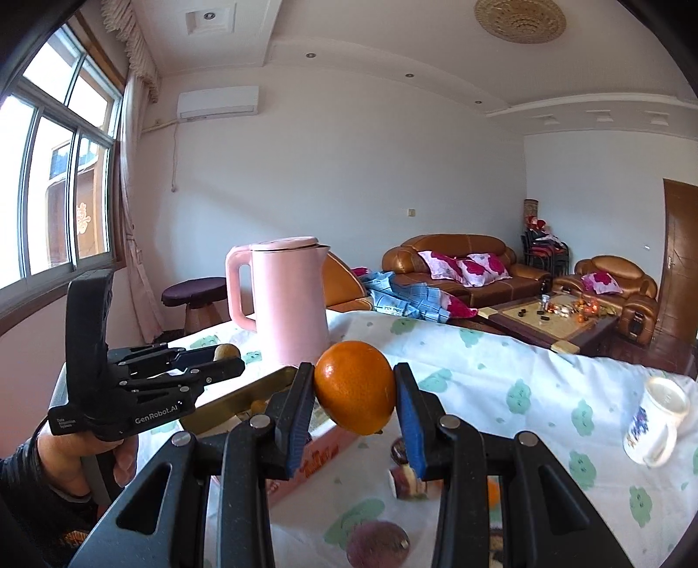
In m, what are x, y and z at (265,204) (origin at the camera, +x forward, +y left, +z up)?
(2.319, 0.816, 0.906)

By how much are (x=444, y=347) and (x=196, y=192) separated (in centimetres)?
247.9

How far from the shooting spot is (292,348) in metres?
0.462

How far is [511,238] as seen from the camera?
145.16 inches

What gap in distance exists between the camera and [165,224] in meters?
1.957

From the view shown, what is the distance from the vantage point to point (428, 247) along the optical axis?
9.191 ft

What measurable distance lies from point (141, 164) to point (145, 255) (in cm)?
90.0

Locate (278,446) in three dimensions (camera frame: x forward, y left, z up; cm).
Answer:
(7.0, 2.2, -4.4)

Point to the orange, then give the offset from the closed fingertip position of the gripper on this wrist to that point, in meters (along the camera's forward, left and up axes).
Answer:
(354, 387), offset (-0.031, 0.000, 0.004)

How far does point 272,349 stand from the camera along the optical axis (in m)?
0.469

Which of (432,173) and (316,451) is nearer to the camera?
(316,451)

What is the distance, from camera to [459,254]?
9.487 feet

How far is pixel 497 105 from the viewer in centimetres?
266.5

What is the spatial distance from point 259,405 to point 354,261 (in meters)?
2.548

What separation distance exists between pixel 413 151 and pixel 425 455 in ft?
10.862

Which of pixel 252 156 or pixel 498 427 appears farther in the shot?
pixel 252 156

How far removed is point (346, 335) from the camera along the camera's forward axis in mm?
553

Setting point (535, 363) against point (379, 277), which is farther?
point (379, 277)
